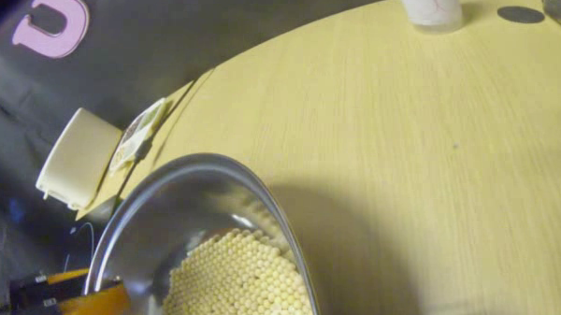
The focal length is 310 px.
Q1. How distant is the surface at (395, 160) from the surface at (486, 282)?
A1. 116 millimetres

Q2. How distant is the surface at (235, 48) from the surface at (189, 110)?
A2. 161 millimetres

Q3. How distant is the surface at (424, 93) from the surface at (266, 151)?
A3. 160 millimetres

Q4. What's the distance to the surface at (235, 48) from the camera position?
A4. 555 millimetres

